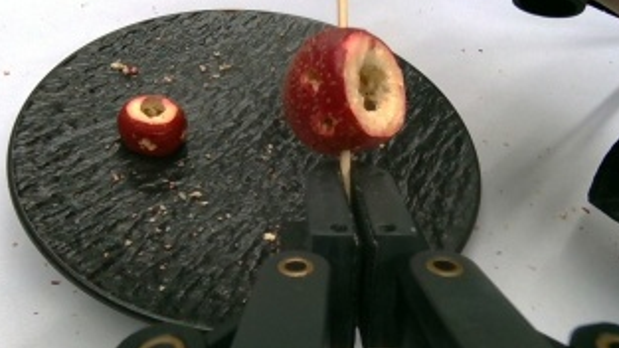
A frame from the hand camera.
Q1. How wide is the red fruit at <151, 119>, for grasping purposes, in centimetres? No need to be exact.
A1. 3 cm.

